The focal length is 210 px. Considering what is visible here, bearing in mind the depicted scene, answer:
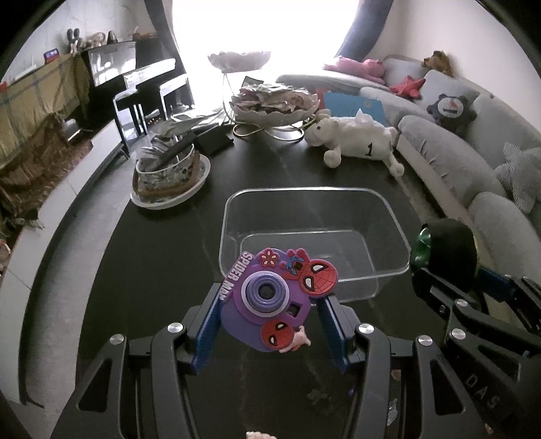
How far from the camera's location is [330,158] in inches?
18.05

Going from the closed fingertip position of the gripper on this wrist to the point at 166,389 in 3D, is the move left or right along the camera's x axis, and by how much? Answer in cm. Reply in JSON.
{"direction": "left", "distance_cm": 3.1}

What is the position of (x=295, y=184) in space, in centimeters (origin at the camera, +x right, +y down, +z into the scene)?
(5.3, -11.1, 44.8)

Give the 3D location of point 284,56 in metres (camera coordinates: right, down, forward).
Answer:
(0.158, -2.107, 1.790)

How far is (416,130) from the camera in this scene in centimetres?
82.9

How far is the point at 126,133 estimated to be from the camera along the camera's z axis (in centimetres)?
160.8

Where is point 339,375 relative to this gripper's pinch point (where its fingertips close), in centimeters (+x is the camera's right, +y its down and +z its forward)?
(9.0, 14.8, 8.5)

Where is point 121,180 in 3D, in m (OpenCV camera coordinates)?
(-1.086, -0.391, 1.196)

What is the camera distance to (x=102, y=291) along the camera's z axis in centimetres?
28.0

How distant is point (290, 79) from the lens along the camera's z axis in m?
1.431

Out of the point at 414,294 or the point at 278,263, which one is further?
the point at 414,294

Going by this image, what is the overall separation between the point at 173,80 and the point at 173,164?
1.973 metres

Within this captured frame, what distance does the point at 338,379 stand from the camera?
0.212 metres

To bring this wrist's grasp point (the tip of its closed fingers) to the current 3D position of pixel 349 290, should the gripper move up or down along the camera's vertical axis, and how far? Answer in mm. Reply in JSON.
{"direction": "down", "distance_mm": 45}

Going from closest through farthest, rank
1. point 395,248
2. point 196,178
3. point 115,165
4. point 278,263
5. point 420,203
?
point 278,263 < point 395,248 < point 196,178 < point 420,203 < point 115,165

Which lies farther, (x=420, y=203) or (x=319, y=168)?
(x=420, y=203)

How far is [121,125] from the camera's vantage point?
1.189 meters

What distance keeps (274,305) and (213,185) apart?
40.1 centimetres

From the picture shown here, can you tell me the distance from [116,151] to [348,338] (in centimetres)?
183.7

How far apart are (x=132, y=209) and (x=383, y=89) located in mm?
2167

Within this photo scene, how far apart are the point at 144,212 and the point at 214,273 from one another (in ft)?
0.786

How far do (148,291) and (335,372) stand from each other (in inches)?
11.92

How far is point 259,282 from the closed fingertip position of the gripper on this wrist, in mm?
31

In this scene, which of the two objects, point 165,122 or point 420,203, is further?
point 420,203

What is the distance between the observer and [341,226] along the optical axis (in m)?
0.359

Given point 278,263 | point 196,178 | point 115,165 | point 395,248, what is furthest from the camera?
point 115,165

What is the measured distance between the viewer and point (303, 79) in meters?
1.422
